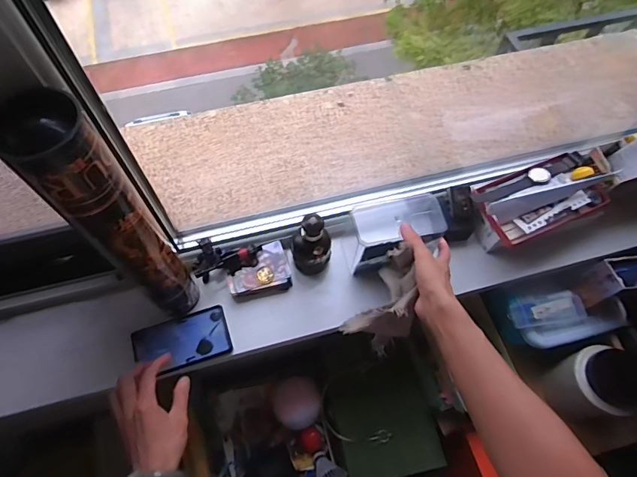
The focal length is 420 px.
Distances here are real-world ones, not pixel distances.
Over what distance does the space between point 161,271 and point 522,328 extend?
57.4cm

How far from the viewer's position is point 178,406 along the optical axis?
1.685 ft

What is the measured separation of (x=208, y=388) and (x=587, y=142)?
83.3cm

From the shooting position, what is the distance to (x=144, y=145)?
30.14 inches

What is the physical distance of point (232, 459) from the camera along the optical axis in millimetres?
806

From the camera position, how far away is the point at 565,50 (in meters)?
0.913

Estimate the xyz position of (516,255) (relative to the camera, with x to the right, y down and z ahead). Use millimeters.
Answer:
(319, 27, 689)

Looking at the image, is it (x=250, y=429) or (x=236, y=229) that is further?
(x=250, y=429)

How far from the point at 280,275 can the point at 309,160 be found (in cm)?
23.4

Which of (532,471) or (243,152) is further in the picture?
(243,152)

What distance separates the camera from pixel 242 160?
75.8 cm

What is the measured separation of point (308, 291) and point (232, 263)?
0.129m

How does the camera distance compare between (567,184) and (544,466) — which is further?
(567,184)

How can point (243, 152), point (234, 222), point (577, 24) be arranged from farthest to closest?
point (577, 24) → point (243, 152) → point (234, 222)

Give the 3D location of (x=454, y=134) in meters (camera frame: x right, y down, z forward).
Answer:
(0.255, -0.196, 0.798)

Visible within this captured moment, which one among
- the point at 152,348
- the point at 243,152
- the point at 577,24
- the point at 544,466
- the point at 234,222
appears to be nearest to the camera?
the point at 544,466

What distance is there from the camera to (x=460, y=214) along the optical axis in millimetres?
676

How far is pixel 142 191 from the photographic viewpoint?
488 mm

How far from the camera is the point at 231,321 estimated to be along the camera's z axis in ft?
2.078

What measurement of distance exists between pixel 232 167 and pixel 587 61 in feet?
2.499

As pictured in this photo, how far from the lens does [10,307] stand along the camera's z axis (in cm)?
63.0

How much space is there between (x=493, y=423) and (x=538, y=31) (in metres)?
1.521

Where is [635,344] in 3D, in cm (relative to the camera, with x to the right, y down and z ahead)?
(51.3, 17.2, 69.9)
